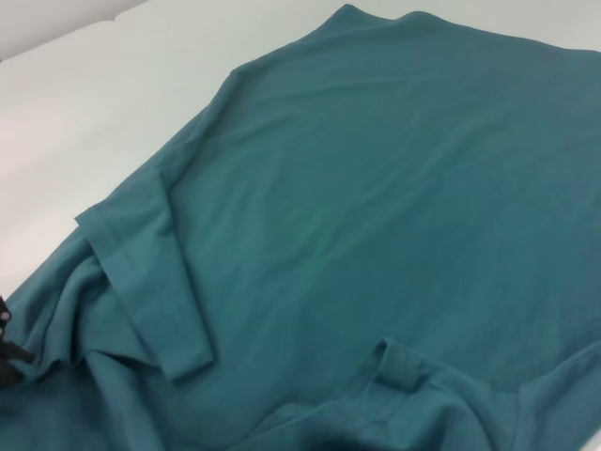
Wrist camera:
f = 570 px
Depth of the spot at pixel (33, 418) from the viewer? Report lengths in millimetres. ~344 millimetres
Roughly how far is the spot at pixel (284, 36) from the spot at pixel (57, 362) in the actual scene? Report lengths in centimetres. ~52.1 centimetres
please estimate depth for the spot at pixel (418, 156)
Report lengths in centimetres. ~49.7 centimetres
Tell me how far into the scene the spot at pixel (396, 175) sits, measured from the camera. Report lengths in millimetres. ~481 millimetres
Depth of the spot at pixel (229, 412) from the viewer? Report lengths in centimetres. ~33.1 centimetres
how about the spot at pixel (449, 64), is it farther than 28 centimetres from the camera Yep
